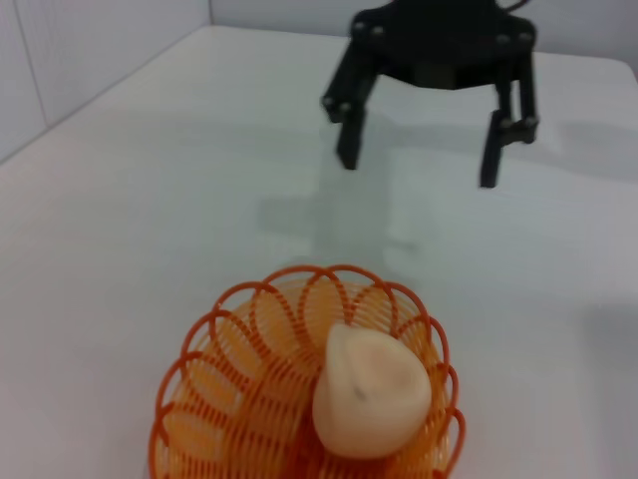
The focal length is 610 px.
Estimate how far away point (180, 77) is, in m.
0.740
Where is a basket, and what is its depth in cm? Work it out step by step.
Position in the image: (213, 389)
Endpoints: (167, 372), (455, 372)
Size in the image = 455 - 167 = 288 px
Actual size ≈ 16.9 cm
Distance = focal length × actual size / size in the image = 610 × 16.9 / 288 = 35.8 cm
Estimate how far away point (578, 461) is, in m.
0.329
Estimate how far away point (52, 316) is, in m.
0.409
